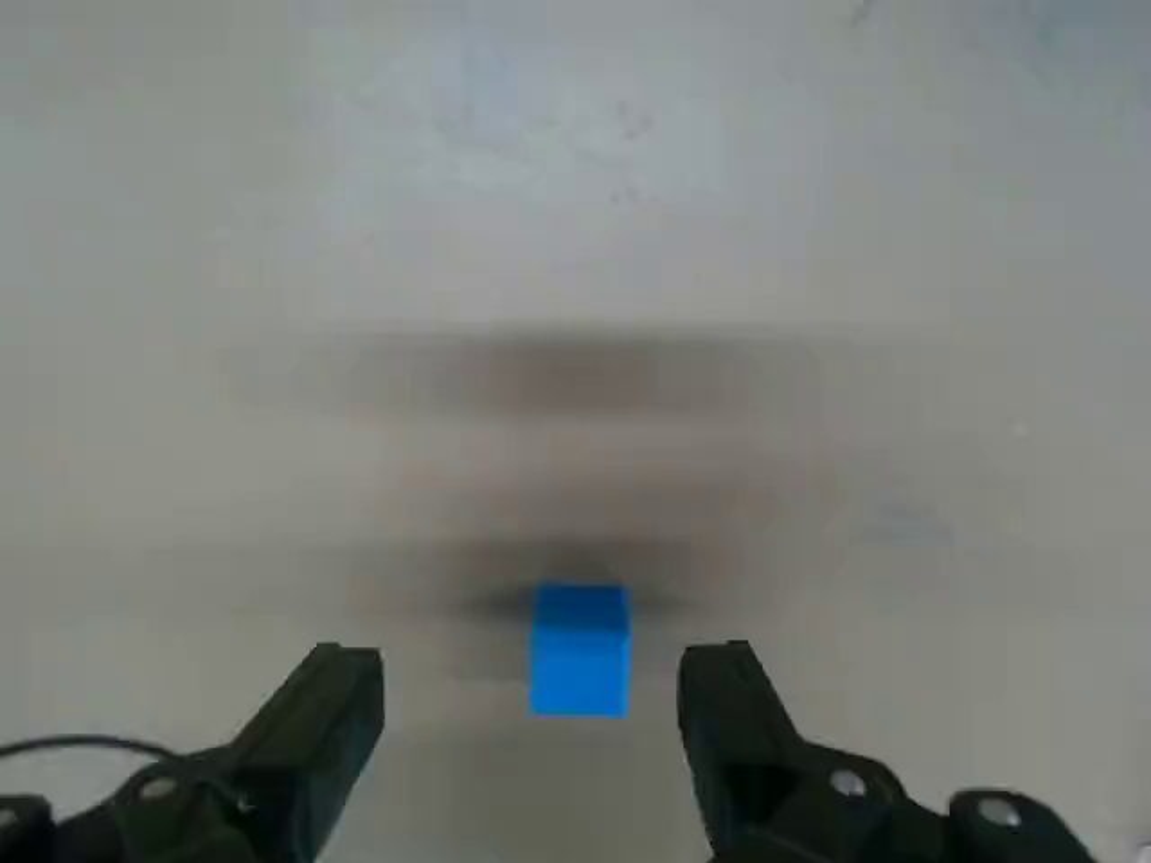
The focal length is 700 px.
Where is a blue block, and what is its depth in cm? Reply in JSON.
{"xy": [581, 630], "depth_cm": 24.4}
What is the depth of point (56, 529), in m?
0.269
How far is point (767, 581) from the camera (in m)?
0.276
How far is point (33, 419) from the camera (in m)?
0.258
